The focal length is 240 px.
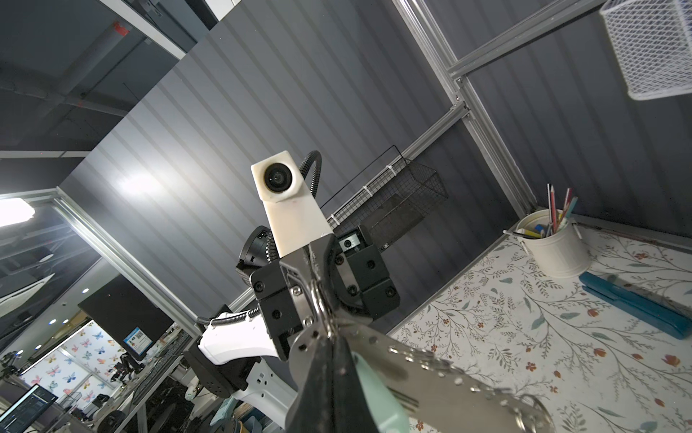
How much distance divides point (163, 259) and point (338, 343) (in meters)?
0.80

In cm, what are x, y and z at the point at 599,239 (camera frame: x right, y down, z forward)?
(60.3, 5.9, 54.8)

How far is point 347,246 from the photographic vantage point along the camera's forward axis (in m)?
0.20

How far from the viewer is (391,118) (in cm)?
69.6

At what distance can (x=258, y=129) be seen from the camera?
664 millimetres

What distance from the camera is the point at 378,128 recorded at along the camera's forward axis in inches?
27.46

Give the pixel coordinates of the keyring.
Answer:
(532, 406)

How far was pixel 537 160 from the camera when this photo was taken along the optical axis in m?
0.65

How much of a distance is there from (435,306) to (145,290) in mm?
854

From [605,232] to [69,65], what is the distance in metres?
3.26

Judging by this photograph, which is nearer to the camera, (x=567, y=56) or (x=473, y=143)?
(x=567, y=56)

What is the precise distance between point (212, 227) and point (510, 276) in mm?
825

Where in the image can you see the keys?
[377,396]

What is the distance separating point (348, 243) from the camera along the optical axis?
206 mm

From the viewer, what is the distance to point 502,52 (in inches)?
20.02

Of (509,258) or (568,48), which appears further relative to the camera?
(509,258)

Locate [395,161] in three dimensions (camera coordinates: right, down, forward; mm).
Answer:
(180, -134, 703)

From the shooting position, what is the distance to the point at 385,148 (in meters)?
0.71

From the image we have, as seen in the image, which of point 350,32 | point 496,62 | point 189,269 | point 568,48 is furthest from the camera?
point 189,269
